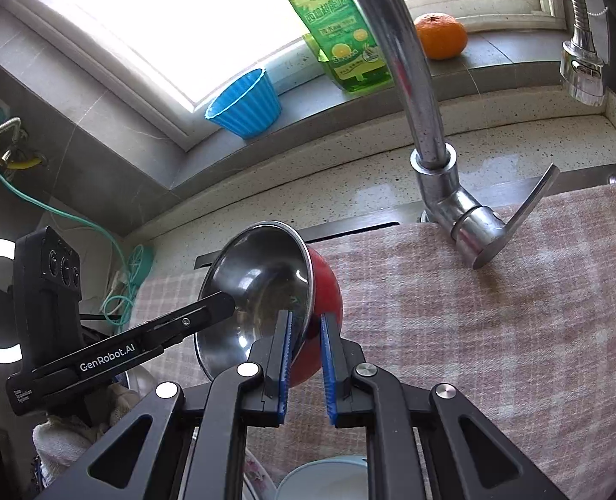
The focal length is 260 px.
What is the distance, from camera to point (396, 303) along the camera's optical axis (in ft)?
0.695

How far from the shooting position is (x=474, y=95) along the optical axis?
0.753ft

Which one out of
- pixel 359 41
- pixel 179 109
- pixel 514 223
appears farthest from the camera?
pixel 179 109

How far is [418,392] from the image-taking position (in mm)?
70

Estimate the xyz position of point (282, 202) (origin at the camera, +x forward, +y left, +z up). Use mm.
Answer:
(392, 38, 73)

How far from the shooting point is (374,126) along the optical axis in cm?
29.5

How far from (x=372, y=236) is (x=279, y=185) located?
8.35 inches

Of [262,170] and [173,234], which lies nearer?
[262,170]

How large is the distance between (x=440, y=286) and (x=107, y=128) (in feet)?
1.811

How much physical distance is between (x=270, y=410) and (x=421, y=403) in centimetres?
4.5

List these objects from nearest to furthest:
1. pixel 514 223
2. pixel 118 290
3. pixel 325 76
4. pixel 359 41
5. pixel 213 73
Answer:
pixel 514 223 → pixel 359 41 → pixel 325 76 → pixel 213 73 → pixel 118 290

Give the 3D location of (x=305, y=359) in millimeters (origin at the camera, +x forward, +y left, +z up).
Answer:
(119, 1, -53)

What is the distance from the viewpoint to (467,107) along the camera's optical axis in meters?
0.241

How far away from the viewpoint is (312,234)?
33.0cm

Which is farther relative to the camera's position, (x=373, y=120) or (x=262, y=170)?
(x=262, y=170)

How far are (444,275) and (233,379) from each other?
0.619 ft

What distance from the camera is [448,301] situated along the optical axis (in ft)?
0.617

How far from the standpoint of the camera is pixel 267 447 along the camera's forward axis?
0.675ft

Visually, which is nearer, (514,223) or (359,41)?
(514,223)

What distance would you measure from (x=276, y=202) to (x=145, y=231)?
1.344 ft

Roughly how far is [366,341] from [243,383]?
0.531 feet

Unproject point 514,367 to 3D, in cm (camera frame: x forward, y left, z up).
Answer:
(13.6, -15.6, -8.8)

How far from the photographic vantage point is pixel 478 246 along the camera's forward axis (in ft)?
0.512
